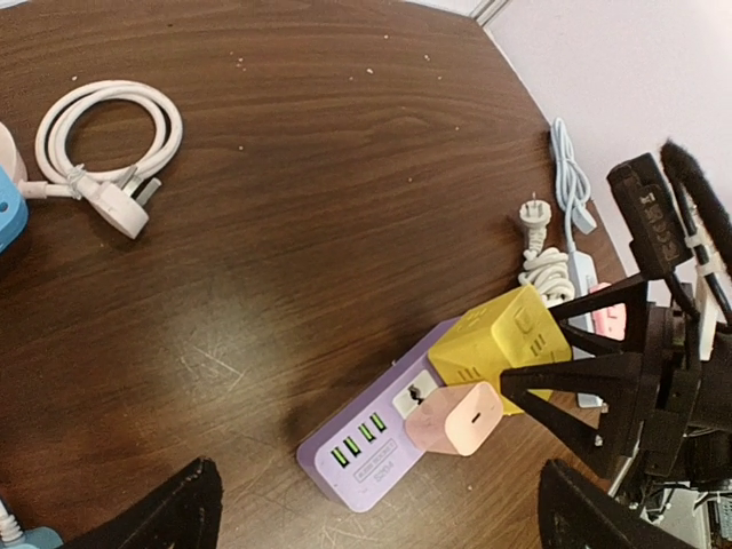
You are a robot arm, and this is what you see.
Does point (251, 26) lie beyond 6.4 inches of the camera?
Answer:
yep
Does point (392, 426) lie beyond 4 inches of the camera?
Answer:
yep
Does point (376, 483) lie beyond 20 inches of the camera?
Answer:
nope
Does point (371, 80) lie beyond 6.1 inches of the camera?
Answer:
yep
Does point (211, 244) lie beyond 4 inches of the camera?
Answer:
yep
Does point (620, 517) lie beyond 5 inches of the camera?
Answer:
nope
